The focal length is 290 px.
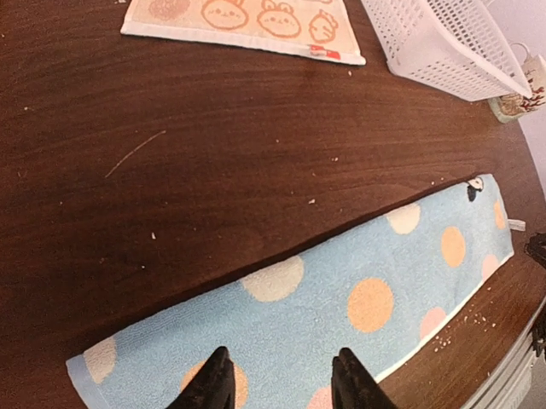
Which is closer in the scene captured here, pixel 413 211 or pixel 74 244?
pixel 74 244

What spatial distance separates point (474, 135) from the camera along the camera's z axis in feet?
1.174

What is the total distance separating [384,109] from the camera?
285mm

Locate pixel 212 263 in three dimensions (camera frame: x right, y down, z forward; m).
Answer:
(-0.046, 0.034, 0.187)

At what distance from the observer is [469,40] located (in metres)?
0.356

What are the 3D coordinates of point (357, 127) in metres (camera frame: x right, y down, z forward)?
(0.074, -0.082, 0.262)

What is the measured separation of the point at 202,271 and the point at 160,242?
34 millimetres

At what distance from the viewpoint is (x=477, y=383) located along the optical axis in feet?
0.851

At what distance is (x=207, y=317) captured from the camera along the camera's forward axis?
0.166m

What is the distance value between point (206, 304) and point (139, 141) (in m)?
0.123

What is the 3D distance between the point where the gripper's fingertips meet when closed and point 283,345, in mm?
99

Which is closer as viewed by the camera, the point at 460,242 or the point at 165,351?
the point at 165,351

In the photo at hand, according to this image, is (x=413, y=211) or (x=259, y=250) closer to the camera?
(x=259, y=250)

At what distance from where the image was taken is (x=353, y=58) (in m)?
0.279

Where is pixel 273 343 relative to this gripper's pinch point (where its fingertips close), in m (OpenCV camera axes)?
(-0.006, 0.036, 0.088)

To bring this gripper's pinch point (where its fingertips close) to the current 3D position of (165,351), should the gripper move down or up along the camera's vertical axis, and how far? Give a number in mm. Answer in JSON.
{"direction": "down", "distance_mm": 33}

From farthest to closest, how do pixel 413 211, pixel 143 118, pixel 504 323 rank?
pixel 504 323
pixel 413 211
pixel 143 118

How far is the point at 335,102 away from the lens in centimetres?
26.0

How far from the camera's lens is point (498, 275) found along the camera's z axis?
311 mm

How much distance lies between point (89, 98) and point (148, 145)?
0.067 meters

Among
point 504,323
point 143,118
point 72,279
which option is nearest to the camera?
point 72,279

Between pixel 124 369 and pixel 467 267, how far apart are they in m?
0.338

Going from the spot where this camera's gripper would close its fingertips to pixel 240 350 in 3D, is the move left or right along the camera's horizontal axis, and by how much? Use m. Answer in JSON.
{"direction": "left", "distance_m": 0.027}

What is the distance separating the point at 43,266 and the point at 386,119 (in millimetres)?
331

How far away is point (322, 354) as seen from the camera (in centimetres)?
19.2

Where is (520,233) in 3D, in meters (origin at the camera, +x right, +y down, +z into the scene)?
(0.403, 0.034, 0.364)

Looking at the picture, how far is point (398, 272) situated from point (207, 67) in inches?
9.51
